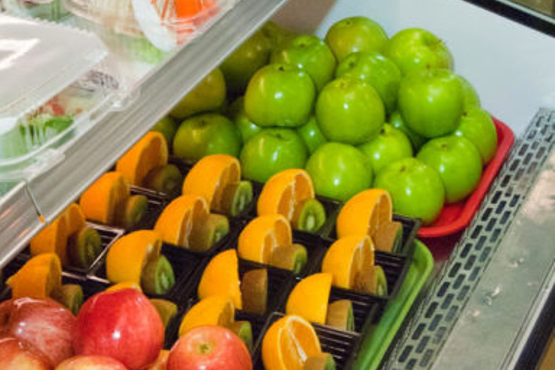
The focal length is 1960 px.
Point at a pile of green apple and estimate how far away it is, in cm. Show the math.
Pixel: (344, 113)
Opposite edges: (185, 96), (495, 133)
Size in pixels = √((495 − 185)² + (133 − 96)²) = 312 px
Actual size ≈ 31.5 cm
Distance from the camera = focal length × actual size / size in pixels = 1960 × 31.5 / 312 = 197.9 cm
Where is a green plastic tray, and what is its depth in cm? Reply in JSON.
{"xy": [379, 336], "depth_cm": 176.8}
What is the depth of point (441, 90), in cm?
197.9
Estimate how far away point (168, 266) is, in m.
1.745
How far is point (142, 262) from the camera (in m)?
1.718
